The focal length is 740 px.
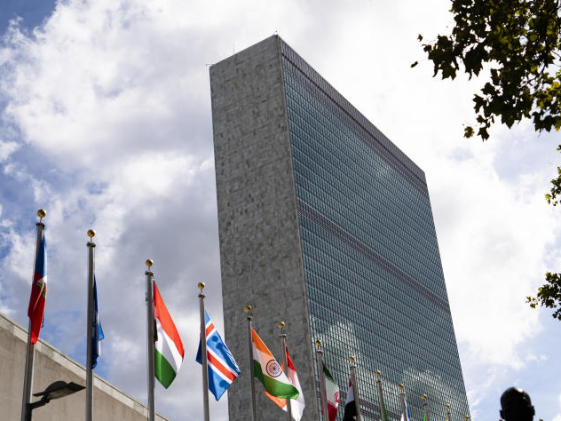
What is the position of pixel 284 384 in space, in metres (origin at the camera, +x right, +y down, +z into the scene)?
(0.12, 5.18, 22.02)

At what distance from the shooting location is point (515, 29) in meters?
11.7

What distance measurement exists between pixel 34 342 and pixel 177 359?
402 centimetres

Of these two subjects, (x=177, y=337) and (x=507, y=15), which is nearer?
(x=507, y=15)

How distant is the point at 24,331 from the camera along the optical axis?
2152cm

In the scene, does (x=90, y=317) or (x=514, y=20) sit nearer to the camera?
(x=514, y=20)

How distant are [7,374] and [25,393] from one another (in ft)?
19.2

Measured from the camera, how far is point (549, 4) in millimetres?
11479

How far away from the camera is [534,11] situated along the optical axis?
457 inches

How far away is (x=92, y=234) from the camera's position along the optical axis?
19.2m

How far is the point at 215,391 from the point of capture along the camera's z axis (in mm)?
20490

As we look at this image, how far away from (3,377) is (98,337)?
13.4ft

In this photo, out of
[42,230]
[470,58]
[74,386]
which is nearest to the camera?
[470,58]

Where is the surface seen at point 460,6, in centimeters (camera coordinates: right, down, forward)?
(274, -310, 1124)

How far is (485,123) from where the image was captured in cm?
1146

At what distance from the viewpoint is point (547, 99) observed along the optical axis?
1212 cm

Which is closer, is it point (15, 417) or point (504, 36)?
point (504, 36)

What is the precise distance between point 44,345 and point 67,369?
3.47 feet

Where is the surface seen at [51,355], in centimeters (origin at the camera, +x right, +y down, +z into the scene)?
(-664, 423, 2191)

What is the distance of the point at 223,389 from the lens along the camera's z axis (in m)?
20.6

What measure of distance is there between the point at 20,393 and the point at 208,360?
16.9 ft

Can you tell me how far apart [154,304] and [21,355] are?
469 centimetres

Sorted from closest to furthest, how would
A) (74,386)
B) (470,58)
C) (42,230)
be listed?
(470,58)
(74,386)
(42,230)
